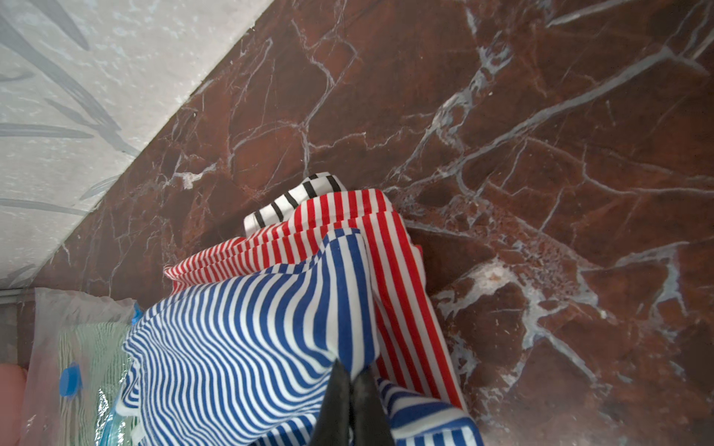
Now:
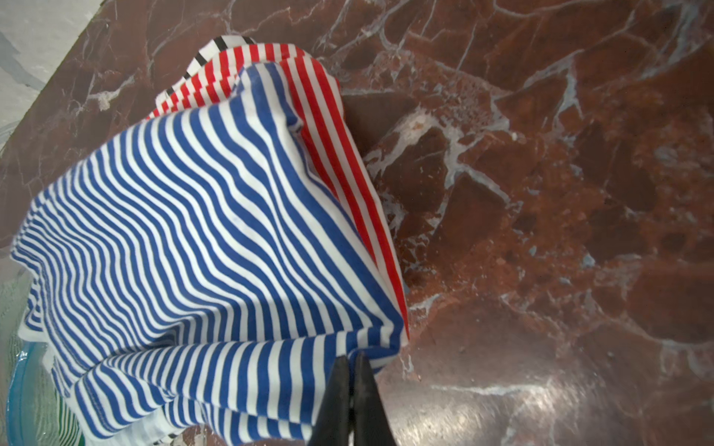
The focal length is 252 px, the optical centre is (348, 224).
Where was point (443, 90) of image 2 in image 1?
[524, 248]
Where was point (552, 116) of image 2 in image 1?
[649, 304]
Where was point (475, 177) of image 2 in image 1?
[556, 345]
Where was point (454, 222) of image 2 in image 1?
[532, 385]
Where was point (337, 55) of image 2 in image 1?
[411, 188]
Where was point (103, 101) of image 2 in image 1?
[187, 181]
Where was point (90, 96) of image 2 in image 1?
[176, 174]
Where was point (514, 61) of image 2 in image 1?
[604, 237]
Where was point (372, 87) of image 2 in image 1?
[447, 228]
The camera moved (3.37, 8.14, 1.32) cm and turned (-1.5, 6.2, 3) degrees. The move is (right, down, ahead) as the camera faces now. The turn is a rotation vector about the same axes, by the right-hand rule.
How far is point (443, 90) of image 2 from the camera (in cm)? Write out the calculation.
Match in image 1: (524, 248)
Lens distortion: small, but non-square pixels can throw off triangulation
Estimated depth ~ 15.5 cm
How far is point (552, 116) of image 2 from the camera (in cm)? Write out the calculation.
Match in image 1: (649, 304)
Lens distortion: small
With the camera's turn undone = (649, 304) rotated by (1.5, -6.2, -3) degrees = (592, 275)
Parallax in y = 275 - 116 = 159 px
Pixels from centre = 275 - 224 = 51 px
Depth = (focal length * move down - pixels from centre * move ahead) / parallax = (252 * 8.14 - 51 * 1.32) / 159 = (2051.28 - 67.32) / 159 = 1983.96 / 159 = 12.5 cm
